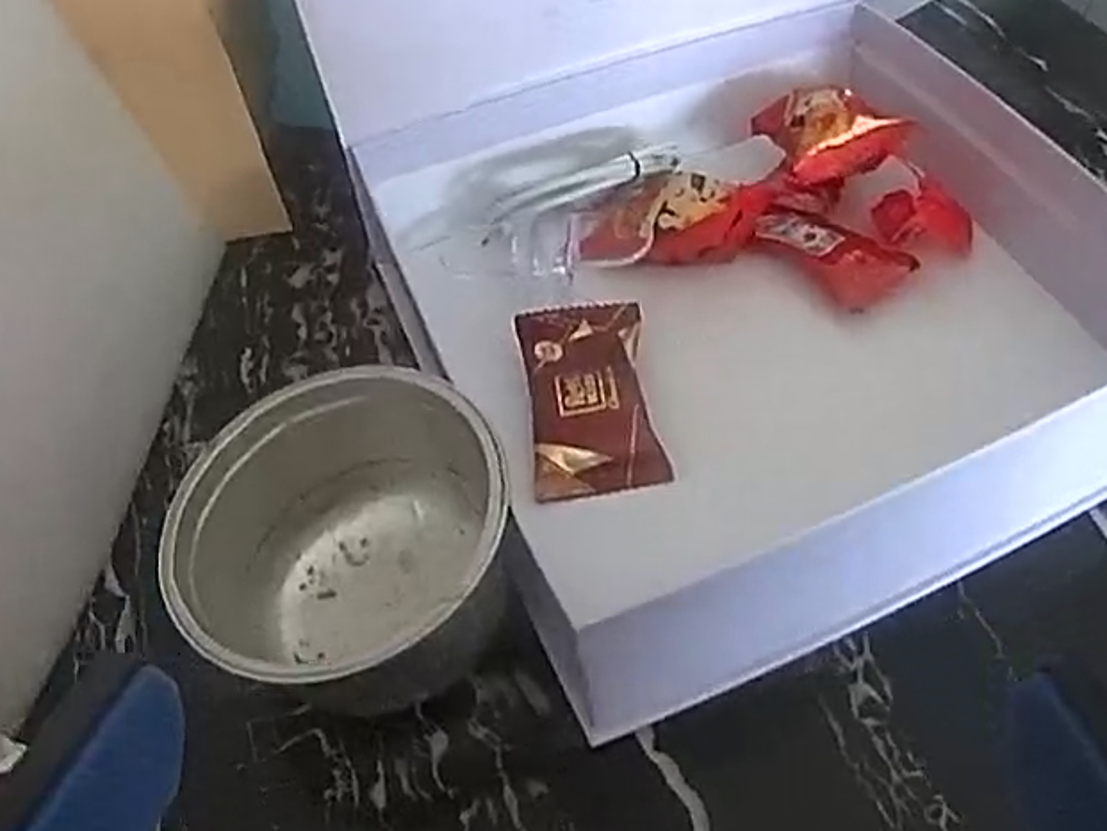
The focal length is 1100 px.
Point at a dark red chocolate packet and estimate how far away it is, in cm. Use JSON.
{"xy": [592, 425], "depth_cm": 34.4}
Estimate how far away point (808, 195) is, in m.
0.410
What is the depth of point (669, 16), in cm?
42.0
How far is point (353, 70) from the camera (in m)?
0.395
